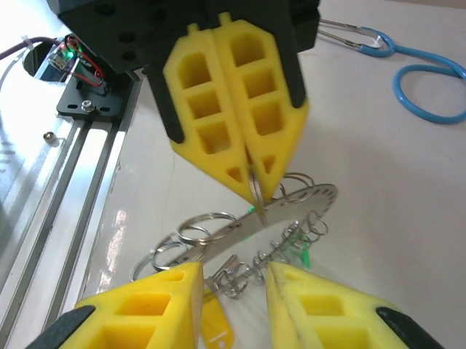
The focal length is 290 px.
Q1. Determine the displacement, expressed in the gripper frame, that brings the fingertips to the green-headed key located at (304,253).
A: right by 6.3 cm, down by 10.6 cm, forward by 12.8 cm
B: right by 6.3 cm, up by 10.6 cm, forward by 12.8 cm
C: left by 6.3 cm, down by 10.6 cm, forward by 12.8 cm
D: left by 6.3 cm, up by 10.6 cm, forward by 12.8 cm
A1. A

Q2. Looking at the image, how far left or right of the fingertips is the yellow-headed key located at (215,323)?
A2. Left by 1.5 cm.

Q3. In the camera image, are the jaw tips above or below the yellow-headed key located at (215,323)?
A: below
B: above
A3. B

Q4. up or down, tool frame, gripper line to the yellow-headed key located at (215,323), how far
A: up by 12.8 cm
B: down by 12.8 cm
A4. B

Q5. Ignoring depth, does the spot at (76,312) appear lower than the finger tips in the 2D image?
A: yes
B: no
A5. A

